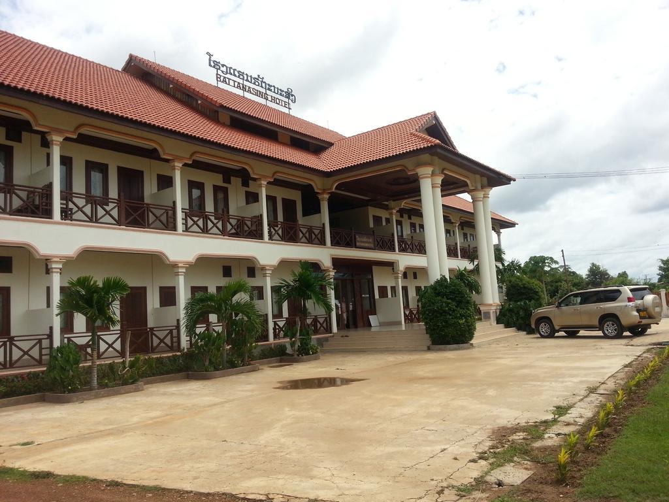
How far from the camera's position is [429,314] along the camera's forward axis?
18156 mm

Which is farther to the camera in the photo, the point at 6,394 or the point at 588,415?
the point at 6,394

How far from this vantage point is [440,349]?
17.9 m

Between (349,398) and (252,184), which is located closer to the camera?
(349,398)

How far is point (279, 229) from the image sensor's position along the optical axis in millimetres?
20875

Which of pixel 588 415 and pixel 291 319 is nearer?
pixel 588 415

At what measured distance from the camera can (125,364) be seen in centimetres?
1247

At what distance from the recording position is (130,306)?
1659 cm

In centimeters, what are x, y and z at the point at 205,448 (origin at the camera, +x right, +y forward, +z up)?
(-155, 647, -237)

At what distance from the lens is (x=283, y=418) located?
26.6 feet

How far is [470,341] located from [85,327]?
39.8 feet

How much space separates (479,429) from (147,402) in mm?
6956

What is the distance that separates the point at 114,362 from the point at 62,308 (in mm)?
1755

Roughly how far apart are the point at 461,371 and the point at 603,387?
3.67 metres

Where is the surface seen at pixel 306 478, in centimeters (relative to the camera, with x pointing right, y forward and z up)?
(-27, 504, -213)

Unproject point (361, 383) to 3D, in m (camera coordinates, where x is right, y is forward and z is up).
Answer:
(0.57, 11.34, -2.79)

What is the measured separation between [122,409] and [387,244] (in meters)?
17.8

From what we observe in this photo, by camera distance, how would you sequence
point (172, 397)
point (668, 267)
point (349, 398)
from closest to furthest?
point (349, 398)
point (172, 397)
point (668, 267)

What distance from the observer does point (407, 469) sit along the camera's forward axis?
16.8ft

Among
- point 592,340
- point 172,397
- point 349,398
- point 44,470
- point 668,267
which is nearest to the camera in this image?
point 44,470

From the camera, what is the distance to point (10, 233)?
484 inches

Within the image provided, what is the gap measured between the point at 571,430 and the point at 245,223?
15.2 meters

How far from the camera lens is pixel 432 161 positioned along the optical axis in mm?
20609
